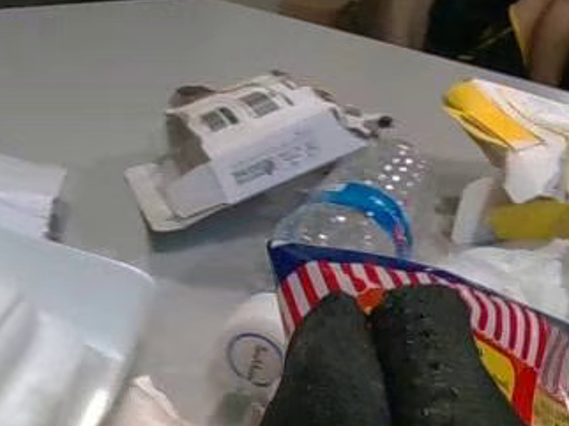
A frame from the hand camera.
Check which of the point at (133,258) and the point at (352,365) is farther from the camera.
The point at (133,258).
Check which of the point at (313,386) and the point at (520,350) is farther from the camera.
The point at (520,350).
Check which of the point at (394,149) and the point at (462,350) is farther from the camera.
The point at (394,149).
Camera-to-point at (287,278) range?
13.9 cm.
